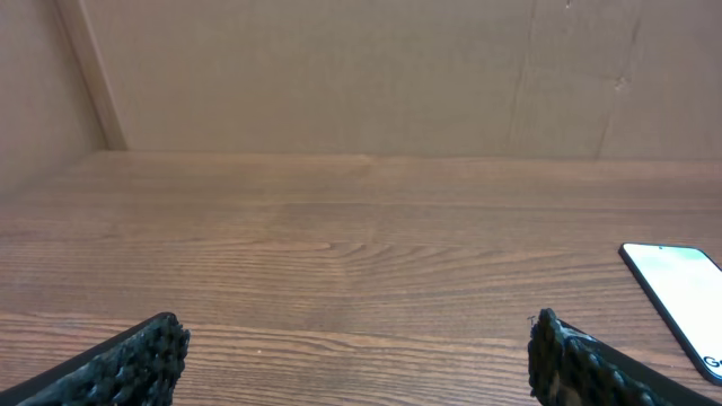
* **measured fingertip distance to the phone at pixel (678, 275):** 385mm
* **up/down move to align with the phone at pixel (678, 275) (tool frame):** 137mm down
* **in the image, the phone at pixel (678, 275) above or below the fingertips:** above
